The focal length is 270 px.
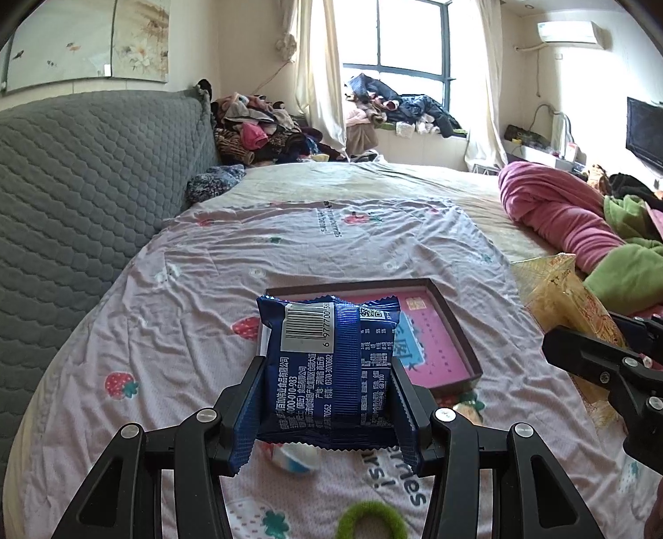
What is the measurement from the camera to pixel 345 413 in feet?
0.307

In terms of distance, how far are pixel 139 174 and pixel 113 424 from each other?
2.725 feet

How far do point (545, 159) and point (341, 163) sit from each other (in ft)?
6.788

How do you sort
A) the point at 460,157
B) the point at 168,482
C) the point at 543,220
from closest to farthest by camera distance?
1. the point at 168,482
2. the point at 543,220
3. the point at 460,157

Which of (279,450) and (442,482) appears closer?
(442,482)

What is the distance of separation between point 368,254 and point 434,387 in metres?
0.351

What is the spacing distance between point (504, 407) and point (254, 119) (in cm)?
197.5

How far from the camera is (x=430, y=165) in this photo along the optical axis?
8.846ft

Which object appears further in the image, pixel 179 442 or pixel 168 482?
pixel 168 482

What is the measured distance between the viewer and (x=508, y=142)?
230.5 cm

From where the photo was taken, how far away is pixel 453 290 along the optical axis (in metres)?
0.499

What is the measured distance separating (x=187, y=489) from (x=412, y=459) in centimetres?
6.4

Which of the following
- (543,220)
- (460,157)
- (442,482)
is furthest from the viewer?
(460,157)

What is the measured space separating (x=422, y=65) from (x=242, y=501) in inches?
154.12

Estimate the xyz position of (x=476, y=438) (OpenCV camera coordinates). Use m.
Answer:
(0.043, 0.049, 0.060)

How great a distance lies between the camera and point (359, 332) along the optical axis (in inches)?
4.40

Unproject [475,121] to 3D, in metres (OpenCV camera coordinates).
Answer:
(1.543, -1.640, 2.348)

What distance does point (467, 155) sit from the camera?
8.552 feet

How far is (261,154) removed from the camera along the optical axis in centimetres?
164.1

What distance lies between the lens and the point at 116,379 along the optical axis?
30.5 cm

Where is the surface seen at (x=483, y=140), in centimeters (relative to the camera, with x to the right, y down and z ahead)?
(157.8, -138.4, 231.9)

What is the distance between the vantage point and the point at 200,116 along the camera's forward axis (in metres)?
1.251

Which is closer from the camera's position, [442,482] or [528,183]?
[442,482]
